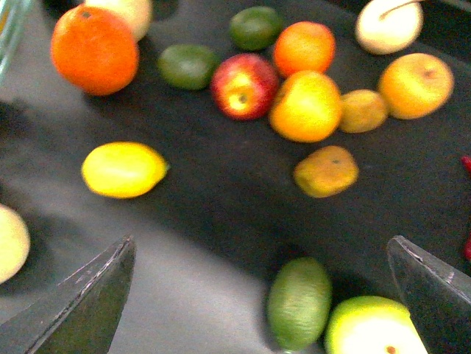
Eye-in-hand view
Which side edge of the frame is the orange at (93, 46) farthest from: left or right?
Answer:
right
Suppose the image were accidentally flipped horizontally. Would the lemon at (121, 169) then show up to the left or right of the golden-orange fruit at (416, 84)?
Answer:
right
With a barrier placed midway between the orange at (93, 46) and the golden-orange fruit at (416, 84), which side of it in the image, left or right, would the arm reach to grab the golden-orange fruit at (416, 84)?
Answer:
right
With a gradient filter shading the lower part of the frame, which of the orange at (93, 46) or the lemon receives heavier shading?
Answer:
the lemon
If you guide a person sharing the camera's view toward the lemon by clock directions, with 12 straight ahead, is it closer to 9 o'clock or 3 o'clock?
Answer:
9 o'clock
